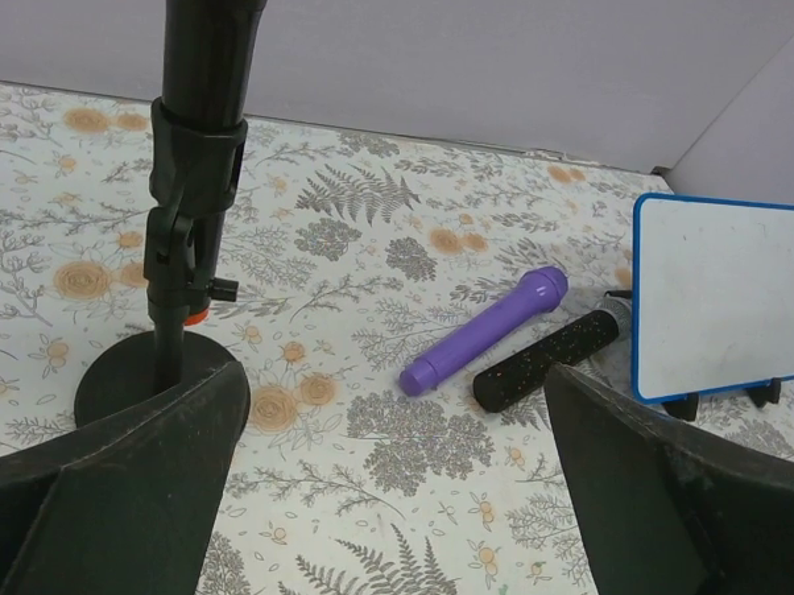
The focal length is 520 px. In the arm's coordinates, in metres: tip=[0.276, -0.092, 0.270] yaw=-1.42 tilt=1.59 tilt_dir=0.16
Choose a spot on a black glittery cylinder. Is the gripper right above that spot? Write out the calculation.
Black glittery cylinder: pixel (519, 375)
Going straight down, the gripper lands at: (259, 581)
Offset right in the image ≈ 0.190 m
Offset up in the image ≈ 0.177 m
Image right, in the arm's axes = (cos(yaw), sin(yaw)) = (cos(-1.42), sin(-1.42)) = (0.150, -0.989)
Image up, in the arm's axes = (-sin(yaw), cos(yaw)) = (0.989, 0.150)
Move = offset right × image right + offset up × image up = 0.190 × (0.150, -0.989) + 0.177 × (0.989, 0.150) = (0.204, -0.161) m
Goal = tip + move = (0.276, -0.092) + (0.204, -0.161) = (0.480, -0.253) m
Distance to move = √(0.204² + (-0.161)²) = 0.260 m
Lined up (within 0.02 m)? 0.260 ≥ 0.02, so no
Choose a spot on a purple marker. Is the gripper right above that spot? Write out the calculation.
Purple marker: pixel (538, 292)
Going straight down, the gripper lands at: (259, 581)
Offset right in the image ≈ 0.224 m
Offset up in the image ≈ 0.283 m
Image right, in the arm's axes = (cos(yaw), sin(yaw)) = (cos(-1.42), sin(-1.42)) = (0.150, -0.989)
Image up, in the arm's axes = (-sin(yaw), cos(yaw)) = (0.989, 0.150)
Move = offset right × image right + offset up × image up = 0.224 × (0.150, -0.989) + 0.283 × (0.989, 0.150) = (0.313, -0.179) m
Goal = tip + move = (0.276, -0.092) + (0.313, -0.179) = (0.589, -0.271) m
Distance to move = √(0.313² + (-0.179)²) = 0.361 m
Lined up (within 0.02 m)? 0.361 ≥ 0.02, so no
